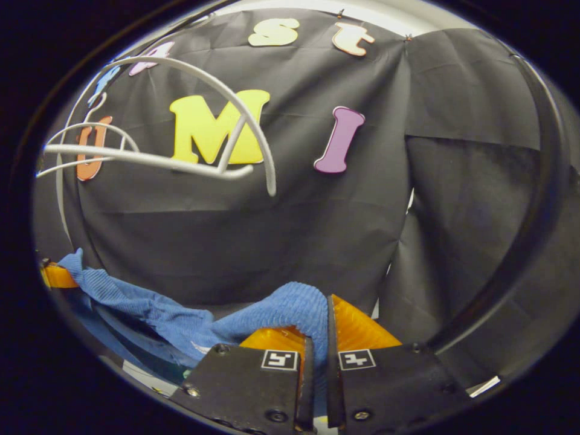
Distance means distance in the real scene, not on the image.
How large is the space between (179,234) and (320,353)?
31.01 inches

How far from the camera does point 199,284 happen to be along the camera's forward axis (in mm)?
826

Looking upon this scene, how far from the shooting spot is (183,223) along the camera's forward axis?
27.28 inches

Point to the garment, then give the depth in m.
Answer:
(287,308), 0.101 m

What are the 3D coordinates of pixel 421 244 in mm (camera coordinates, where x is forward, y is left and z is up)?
(643, -533, -127)

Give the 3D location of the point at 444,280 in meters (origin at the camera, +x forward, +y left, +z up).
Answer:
(0.486, -0.543, -0.256)

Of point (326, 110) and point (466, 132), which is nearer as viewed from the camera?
point (466, 132)

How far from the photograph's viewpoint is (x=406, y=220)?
2.411 feet

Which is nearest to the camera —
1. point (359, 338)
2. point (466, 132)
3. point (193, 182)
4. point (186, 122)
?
point (359, 338)

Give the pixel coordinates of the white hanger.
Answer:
(173, 158)

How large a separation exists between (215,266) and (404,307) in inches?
34.09

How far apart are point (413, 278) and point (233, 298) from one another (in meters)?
0.883

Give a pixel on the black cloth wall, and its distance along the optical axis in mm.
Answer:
(318,229), 779 mm

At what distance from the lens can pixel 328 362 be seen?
57 millimetres

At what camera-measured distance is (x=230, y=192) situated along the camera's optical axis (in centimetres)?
68.3

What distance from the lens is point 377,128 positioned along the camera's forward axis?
0.616m

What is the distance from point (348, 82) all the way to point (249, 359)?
2.637 ft

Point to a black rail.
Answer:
(541,199)

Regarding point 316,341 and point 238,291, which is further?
point 238,291

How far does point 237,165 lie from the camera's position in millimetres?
615

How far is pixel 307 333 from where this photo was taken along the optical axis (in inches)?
3.30
